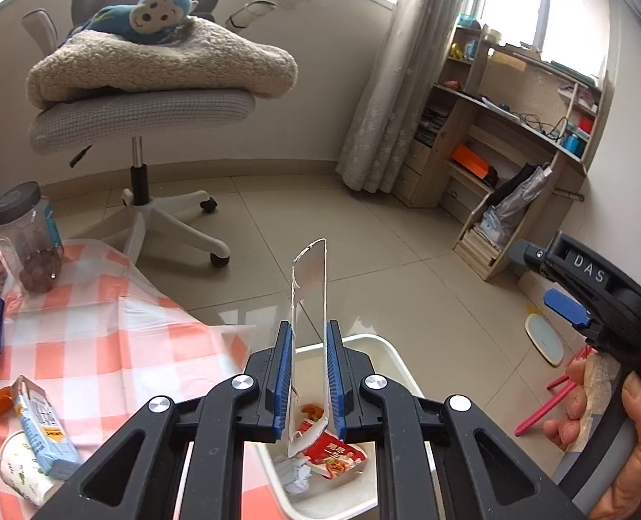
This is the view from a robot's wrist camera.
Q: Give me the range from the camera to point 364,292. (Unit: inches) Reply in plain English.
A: The range from the camera to point 364,292 is 34 inches.
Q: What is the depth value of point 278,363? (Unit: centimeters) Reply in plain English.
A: The depth of point 278,363 is 9 centimeters.
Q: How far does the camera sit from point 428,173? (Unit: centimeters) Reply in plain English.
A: From the lens, point 428,173 is about 137 centimeters away.
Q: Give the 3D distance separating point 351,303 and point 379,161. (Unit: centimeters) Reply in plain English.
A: The estimated distance from point 379,161 to point 351,303 is 79 centimeters.
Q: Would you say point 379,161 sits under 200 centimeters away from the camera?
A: yes
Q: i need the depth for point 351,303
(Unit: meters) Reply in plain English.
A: Looking through the camera, point 351,303 is about 0.82 meters away.
